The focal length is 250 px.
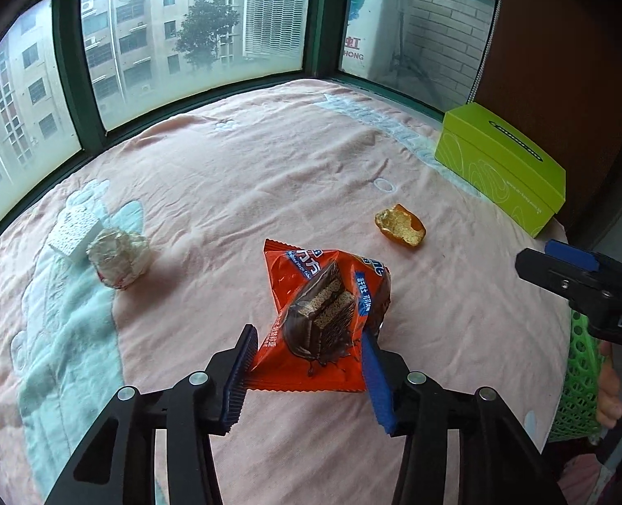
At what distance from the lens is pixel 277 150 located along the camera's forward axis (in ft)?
1.027

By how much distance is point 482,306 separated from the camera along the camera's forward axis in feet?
0.626

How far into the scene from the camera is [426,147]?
1.211ft

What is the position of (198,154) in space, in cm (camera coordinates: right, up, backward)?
(-15.2, 13.6, -30.2)

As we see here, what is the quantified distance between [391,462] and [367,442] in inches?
0.95

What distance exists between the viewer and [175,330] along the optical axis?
0.161 m

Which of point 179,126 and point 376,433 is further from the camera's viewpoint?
point 179,126

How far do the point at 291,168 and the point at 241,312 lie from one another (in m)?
0.185

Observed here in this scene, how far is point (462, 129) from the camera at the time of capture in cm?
27.9

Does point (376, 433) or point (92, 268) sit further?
point (92, 268)

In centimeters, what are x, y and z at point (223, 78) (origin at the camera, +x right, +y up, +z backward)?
(-20.2, 41.8, -47.1)

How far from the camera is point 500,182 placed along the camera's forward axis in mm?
274

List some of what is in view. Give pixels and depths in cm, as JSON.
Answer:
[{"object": "snack wrapper", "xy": [326, 313], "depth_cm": 11.0}]

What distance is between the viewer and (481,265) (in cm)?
22.2

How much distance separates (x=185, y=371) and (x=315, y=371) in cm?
10.4

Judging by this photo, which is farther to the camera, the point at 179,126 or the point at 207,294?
the point at 179,126

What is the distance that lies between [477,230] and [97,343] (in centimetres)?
40.1

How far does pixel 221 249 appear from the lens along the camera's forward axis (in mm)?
208
